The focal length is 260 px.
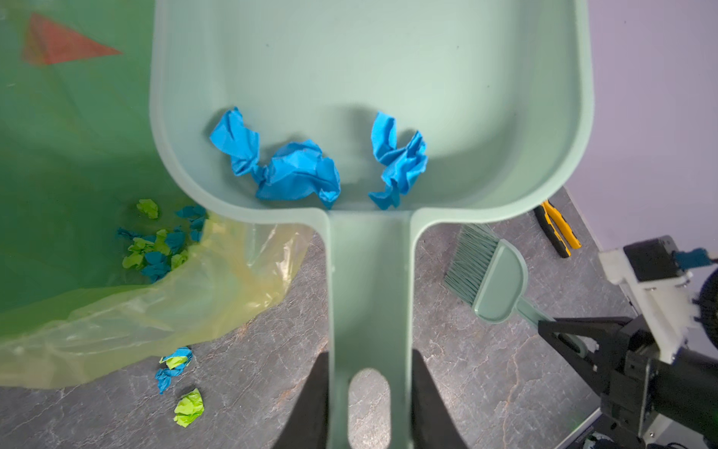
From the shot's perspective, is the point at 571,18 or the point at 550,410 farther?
the point at 550,410

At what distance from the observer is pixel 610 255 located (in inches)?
9.30

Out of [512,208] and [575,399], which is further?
[575,399]

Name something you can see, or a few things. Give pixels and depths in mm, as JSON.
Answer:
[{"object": "dustpan", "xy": [369, 75], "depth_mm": 115}]

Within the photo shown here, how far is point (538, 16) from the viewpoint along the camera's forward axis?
9.9 centimetres

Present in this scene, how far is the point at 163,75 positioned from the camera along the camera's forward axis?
89 millimetres

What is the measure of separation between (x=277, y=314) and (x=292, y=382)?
88 mm

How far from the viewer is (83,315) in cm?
12.0

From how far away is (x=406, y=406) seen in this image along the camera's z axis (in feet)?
0.230

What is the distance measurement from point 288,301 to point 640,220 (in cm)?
67.9

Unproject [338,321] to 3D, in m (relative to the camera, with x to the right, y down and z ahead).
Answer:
(-0.006, 0.026, 0.073)

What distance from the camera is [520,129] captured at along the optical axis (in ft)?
0.347

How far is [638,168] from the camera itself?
48.1 centimetres

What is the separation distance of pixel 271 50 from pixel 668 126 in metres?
0.666

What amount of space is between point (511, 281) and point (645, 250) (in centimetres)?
14.0

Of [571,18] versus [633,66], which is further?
[633,66]

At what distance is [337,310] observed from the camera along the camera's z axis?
7.3 centimetres

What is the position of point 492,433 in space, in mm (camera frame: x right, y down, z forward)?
(205, 297, 393)
